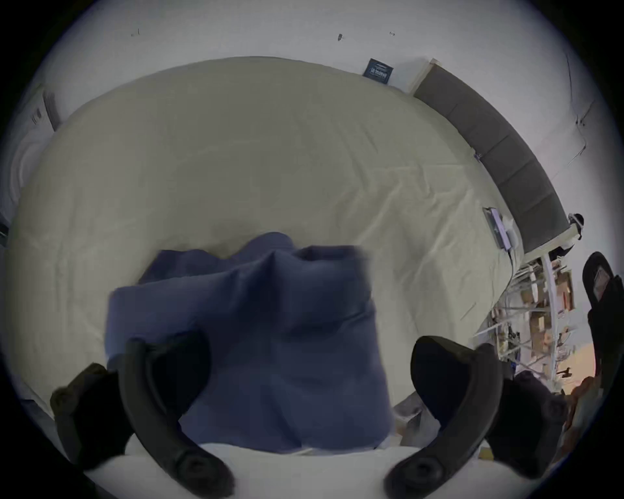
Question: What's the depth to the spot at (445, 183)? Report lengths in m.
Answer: 0.348

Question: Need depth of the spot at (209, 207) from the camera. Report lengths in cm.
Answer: 16.6

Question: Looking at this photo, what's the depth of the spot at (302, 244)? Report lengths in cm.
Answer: 18.2

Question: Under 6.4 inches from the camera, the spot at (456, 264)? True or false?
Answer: false

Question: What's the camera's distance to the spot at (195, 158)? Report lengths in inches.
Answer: 7.1

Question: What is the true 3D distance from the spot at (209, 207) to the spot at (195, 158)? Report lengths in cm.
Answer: 8.4

